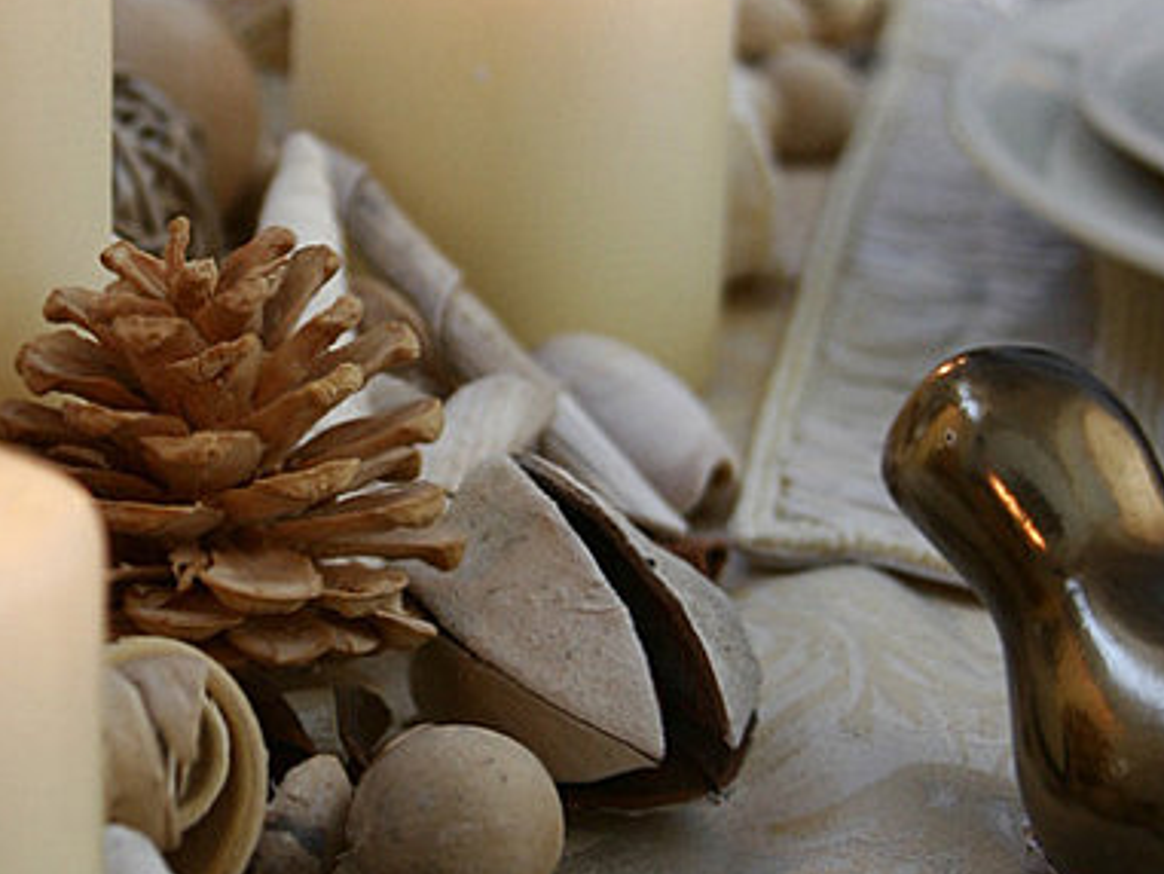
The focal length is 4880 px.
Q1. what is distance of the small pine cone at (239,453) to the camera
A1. The camera is 58.5 cm from the small pine cone at (239,453).

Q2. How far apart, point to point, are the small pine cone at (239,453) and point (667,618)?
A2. approx 5.8 cm

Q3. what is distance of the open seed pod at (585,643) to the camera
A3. Approximately 59.3 cm.

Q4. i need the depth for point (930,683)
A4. That's 64.0 cm.

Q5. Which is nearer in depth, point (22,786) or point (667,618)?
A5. Point (22,786), by the look of it.

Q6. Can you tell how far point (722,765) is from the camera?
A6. It's roughly 59.6 cm from the lens.

